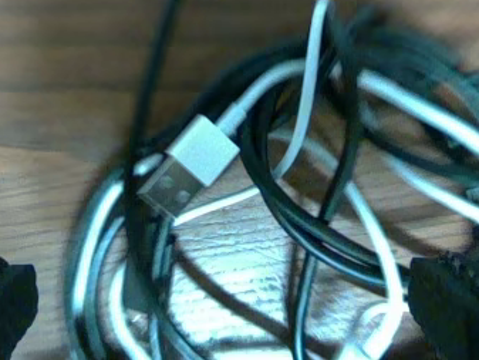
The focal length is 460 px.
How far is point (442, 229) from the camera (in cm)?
15.3
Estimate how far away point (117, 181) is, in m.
0.144
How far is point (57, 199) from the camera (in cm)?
14.6
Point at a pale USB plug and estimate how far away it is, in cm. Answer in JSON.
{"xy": [202, 151], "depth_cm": 12.9}
